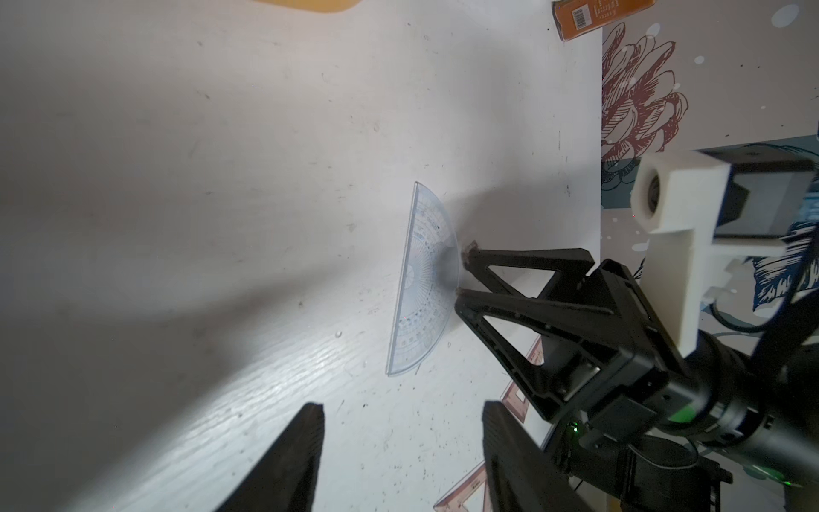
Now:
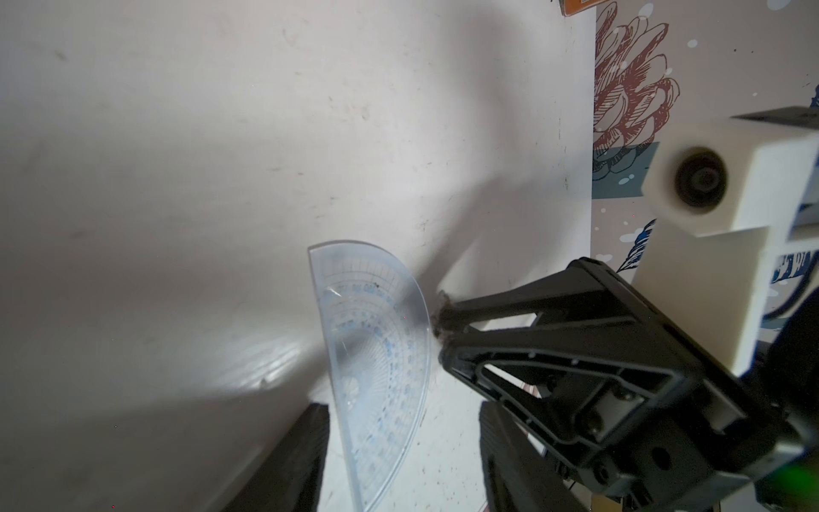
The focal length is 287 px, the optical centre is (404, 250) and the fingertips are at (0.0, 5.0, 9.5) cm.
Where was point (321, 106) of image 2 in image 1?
[344, 122]
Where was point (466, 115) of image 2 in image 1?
[460, 128]
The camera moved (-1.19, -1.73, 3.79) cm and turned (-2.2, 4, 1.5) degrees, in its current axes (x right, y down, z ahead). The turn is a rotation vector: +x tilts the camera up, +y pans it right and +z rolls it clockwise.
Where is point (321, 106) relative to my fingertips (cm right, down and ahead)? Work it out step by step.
In image 1: (344, 122)
Lens distortion: small
Without the rotation = (344, 122) rotated by (2.2, -4, -1.5) degrees = (318, 108)
Parallax in x = 318 - 321 = -3 px, too small to triangulate
Depth ≈ 9.0 cm
Right of the camera ≈ -2.6 cm
Down from the camera ≈ -4.2 cm
Offset = (right, down, depth) - fingertips = (-2.6, -4.2, 9.0) - (0.0, 5.0, 9.5) = (-2.6, -9.2, -0.5) cm
Between the fingers? no
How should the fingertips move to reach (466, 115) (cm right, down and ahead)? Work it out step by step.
In image 1: (460, 128)
Lens distortion: small
Without the rotation = (460, 128) rotated by (2.2, -4, -1.5) degrees = (437, 115)
Parallax in x = 437 - 466 = -29 px
Pixels from centre = 437 - 404 = 33 px
Depth = (focal length × move right - pixels from centre × move ahead) / parallax = (287 × (-1.19) - 33 × 3.79) / (-29) = (-341.53 - 125.07) / (-29) = -466.6 / (-29) = 16.1 cm
Right of the camera ≈ 3.5 cm
Down from the camera ≈ -7.1 cm
Offset = (right, down, depth) - fingertips = (3.5, -7.1, 16.1) - (0.0, 5.0, 9.5) = (3.5, -12.1, 6.6) cm
Between the fingers? no
